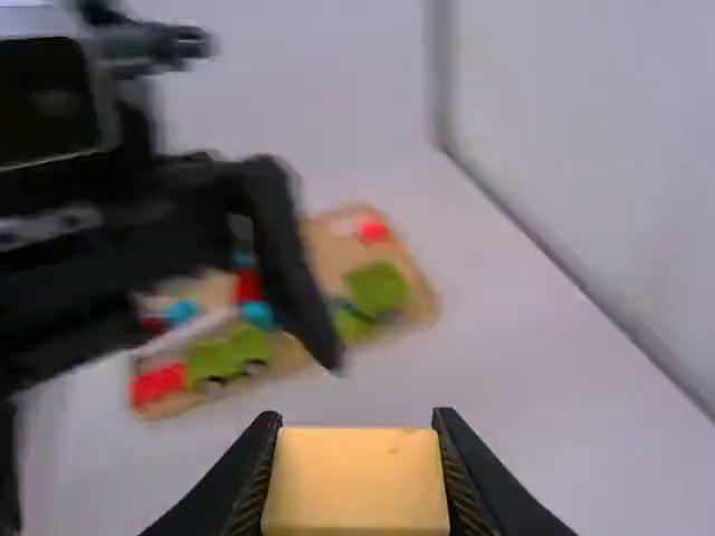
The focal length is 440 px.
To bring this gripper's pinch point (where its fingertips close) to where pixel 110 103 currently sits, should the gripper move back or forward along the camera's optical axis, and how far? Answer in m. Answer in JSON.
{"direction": "forward", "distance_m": 0.022}

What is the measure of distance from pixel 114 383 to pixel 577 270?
620 millimetres

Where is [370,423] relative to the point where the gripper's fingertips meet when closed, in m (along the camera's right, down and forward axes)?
(0.011, 0.122, 0.363)

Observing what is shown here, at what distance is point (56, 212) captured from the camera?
0.143m

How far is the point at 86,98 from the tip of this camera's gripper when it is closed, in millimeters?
108

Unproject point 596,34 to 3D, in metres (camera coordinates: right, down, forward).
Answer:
(0.251, -0.254, 0.459)

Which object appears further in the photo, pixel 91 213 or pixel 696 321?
pixel 696 321

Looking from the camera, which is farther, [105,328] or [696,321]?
[696,321]

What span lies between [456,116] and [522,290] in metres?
0.373

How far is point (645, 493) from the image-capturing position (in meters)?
0.376

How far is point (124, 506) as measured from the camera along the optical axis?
1.387 ft

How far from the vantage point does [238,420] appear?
479 millimetres

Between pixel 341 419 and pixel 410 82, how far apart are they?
55.1 cm

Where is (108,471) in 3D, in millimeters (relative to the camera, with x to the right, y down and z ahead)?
(-261, 207, 452)

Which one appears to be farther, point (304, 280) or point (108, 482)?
point (108, 482)

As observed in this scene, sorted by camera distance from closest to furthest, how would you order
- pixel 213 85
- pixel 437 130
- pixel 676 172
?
pixel 676 172 → pixel 213 85 → pixel 437 130

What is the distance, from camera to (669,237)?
1.418 ft

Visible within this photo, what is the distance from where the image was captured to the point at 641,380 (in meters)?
0.457

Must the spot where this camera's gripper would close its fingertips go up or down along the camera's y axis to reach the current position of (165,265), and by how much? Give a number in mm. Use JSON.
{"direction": "up", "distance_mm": 38}

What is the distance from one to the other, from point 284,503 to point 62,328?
0.422ft

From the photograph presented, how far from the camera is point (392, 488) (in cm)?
7.9

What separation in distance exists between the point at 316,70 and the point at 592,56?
1.285ft

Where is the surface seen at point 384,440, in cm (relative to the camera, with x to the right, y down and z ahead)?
(0.5, 3.3, 8.6)

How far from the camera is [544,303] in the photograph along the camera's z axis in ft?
1.816

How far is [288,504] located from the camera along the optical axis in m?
0.077

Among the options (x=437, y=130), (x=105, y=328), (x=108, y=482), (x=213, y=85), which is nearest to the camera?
(x=105, y=328)

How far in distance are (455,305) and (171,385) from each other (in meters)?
0.355
